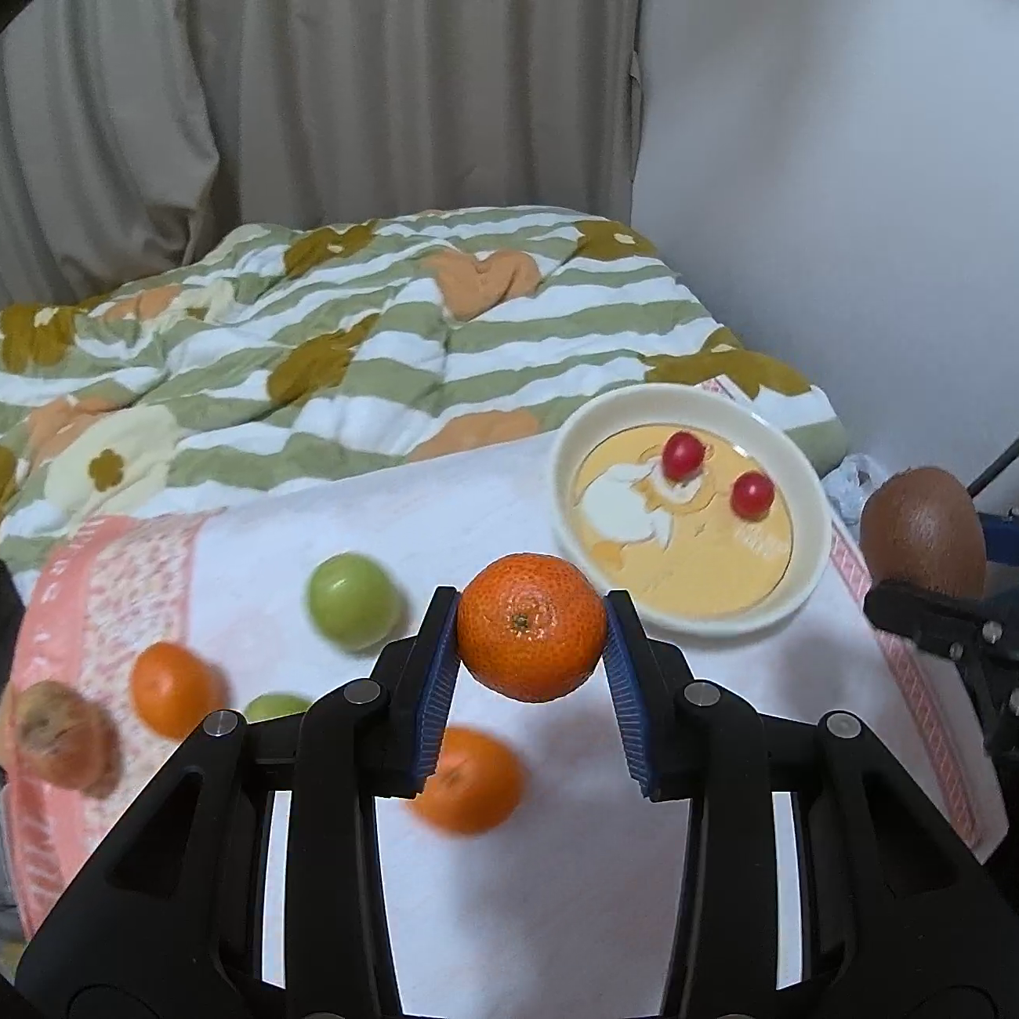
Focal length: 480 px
A guess about which side of the kiwi at <923, 530> the orange mandarin at <531, 628> is on turned out incorrect. Which side was guessed, left or right? -> right
To give the kiwi at <923, 530> more sideways clearance from the orange mandarin at <531, 628>, which way should the kiwi at <923, 530> be slid in the image, left or right? -> right
